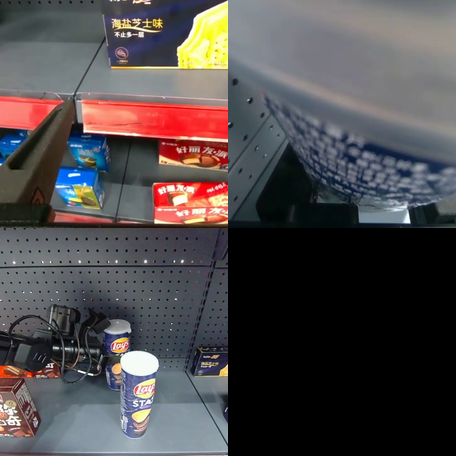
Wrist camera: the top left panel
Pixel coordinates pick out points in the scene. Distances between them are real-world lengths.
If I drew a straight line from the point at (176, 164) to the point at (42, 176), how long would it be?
599 mm
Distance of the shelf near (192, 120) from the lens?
246 mm
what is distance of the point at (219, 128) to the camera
244 mm
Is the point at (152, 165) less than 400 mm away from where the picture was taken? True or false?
False
